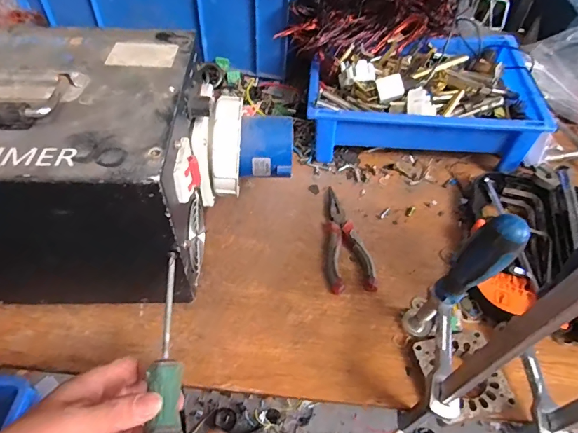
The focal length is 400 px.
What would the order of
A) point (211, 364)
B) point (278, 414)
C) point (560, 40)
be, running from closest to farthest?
point (211, 364)
point (560, 40)
point (278, 414)

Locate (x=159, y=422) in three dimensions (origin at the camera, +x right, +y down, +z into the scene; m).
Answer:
(-0.089, 0.142, 0.275)

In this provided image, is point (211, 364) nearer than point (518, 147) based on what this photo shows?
Yes

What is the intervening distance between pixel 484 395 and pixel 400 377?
0.249 ft

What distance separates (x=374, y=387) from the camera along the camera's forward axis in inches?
15.10

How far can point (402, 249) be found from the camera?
1.595 ft

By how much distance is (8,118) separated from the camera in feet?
0.944

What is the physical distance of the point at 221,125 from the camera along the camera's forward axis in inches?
15.37

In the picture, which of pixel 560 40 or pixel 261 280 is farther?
pixel 560 40

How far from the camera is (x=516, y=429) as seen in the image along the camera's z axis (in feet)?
1.273

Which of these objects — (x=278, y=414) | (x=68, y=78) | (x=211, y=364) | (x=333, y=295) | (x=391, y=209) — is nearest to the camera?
(x=68, y=78)

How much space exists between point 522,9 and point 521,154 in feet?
1.982

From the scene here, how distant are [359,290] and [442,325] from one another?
0.398ft

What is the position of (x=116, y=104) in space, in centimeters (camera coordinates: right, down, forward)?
(-13.8, -9.0, 31.9)

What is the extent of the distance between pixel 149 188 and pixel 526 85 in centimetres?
53.3

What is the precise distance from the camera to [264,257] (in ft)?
1.561

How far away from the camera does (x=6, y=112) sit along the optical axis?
28.7 centimetres

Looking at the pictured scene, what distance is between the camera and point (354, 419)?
3.357 feet

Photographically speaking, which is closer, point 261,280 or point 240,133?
point 240,133

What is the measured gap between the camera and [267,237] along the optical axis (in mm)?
494

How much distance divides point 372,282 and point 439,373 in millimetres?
145

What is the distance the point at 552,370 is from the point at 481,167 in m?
0.290

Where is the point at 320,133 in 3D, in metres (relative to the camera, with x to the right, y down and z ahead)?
(0.042, -0.112, 0.537)
